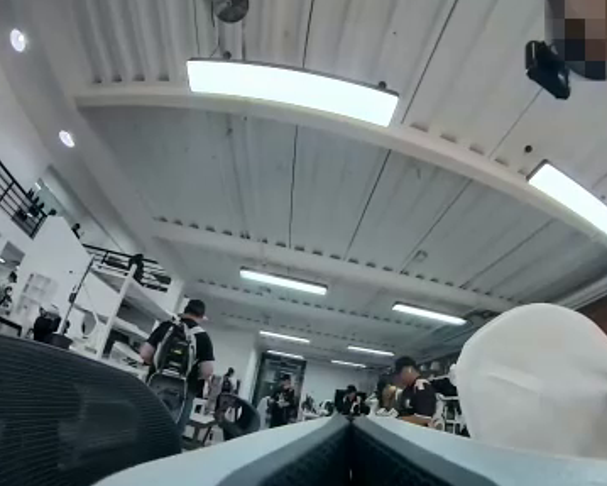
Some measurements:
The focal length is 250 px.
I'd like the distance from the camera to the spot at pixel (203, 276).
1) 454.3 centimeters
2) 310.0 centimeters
1) 454.3 centimeters
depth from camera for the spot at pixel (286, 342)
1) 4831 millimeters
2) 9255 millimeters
1) 4831 millimeters
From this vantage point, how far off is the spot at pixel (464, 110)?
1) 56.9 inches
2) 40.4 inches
1) 56.9 inches
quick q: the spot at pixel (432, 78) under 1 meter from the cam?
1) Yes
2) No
2) No
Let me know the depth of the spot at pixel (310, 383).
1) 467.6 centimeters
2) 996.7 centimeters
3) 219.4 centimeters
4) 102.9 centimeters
1) 467.6 centimeters
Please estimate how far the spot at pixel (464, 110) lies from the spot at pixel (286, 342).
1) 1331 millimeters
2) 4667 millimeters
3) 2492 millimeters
2) 4667 millimeters
